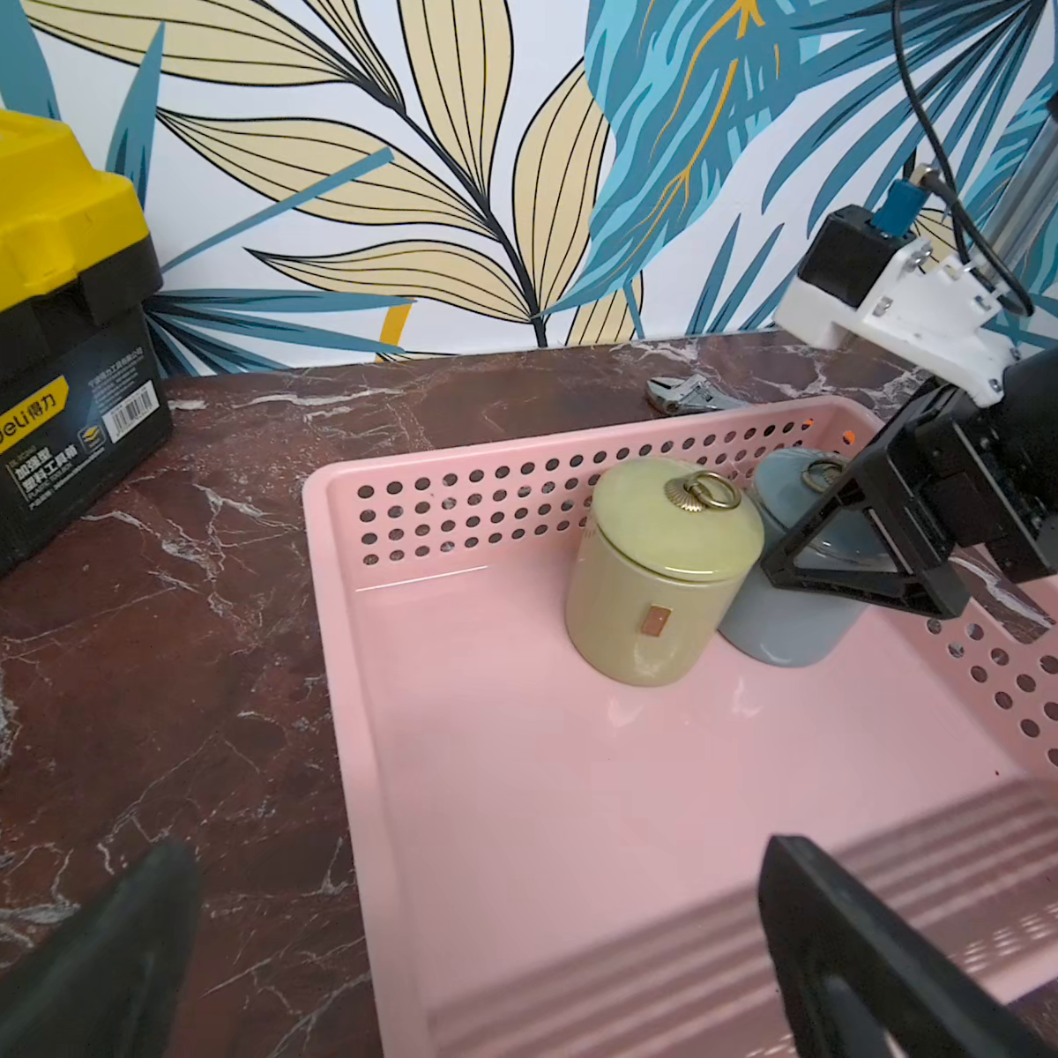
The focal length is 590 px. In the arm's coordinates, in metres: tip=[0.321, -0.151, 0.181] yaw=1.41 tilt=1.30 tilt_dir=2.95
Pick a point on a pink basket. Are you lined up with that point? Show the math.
Pink basket: at (1034, 787)
Spot straight below the gripper: (424, 1051)
Error right in the image ≈ 0.297 m
Error up in the image ≈ 0.098 m
Image right, in the arm's axes = (cos(yaw), sin(yaw)) = (cos(1.41), sin(1.41)) = (0.160, 0.987)
Image up, in the arm's axes = (-sin(yaw), cos(yaw)) = (-0.987, 0.160)
Move = error right * image right + error up * image up = 0.297 * (0.160, 0.987) + 0.098 * (-0.987, 0.160) = (-0.049, 0.309) m
New position = tip + move = (0.321, -0.151) + (-0.049, 0.309) = (0.272, 0.158) m
Distance to move = sqrt((-0.049)^2 + 0.309^2) = 0.313 m
Lined up (within 0.02 m)? 0.313 >= 0.02, so no
